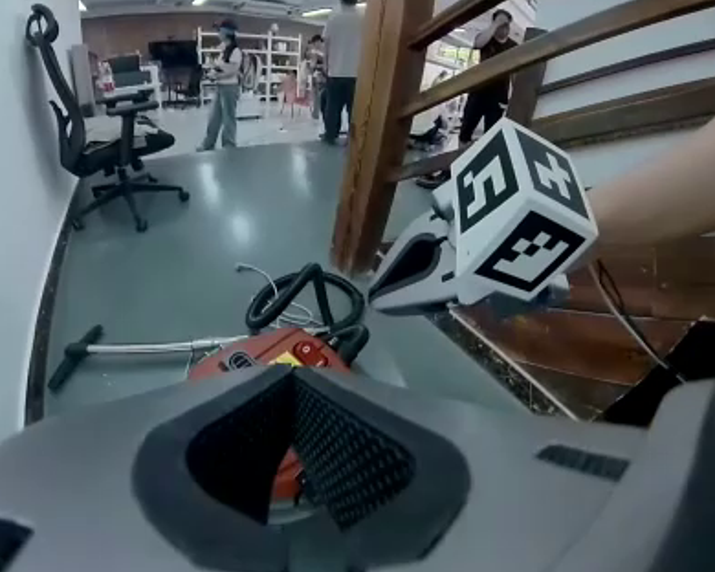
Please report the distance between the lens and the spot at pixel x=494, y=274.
About 16.8cm.
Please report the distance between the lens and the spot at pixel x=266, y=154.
About 226.3cm.
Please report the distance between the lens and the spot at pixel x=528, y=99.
About 151.2cm.
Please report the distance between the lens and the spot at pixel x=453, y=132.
About 332.5cm.
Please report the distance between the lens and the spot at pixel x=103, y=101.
About 91.6cm.
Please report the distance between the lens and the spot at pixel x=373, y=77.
About 72.3cm.
